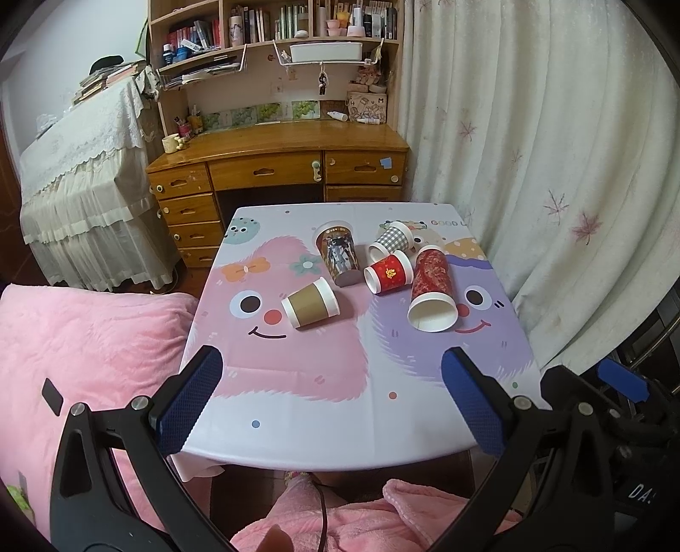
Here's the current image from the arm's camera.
Given point (557, 214) and point (287, 162), the farther one from the lens is point (287, 162).
The camera sees the brown cup seen at (310, 304) at a depth of 46.4 cm.
The depth of point (199, 195) is 119.1 cm.
Relative to the camera, point (420, 271) sits at a depth of 50.8 cm.
